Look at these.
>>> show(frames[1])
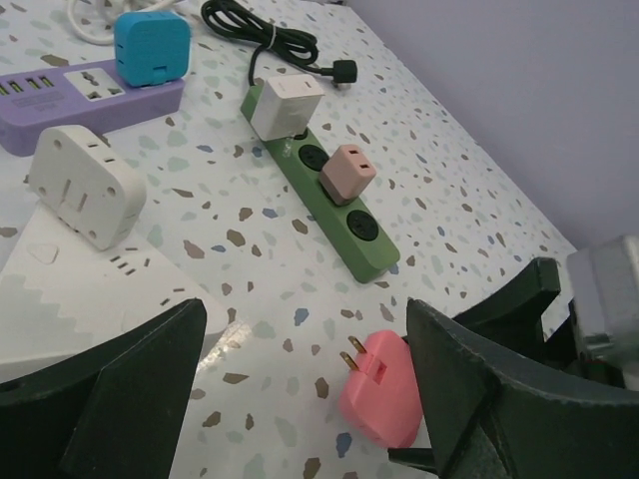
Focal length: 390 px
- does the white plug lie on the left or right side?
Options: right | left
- left
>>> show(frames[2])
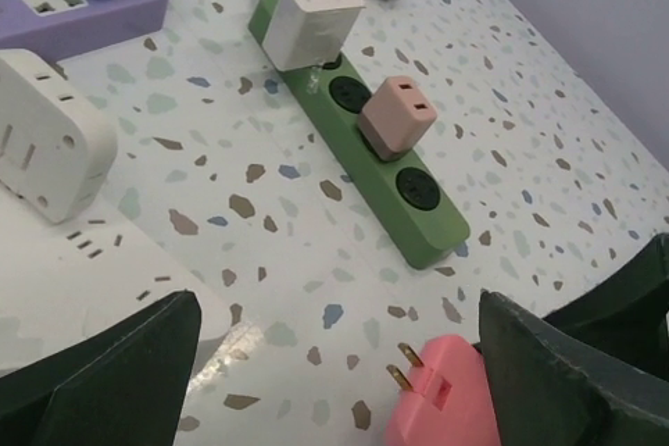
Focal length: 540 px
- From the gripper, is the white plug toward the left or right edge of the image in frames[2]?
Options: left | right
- left
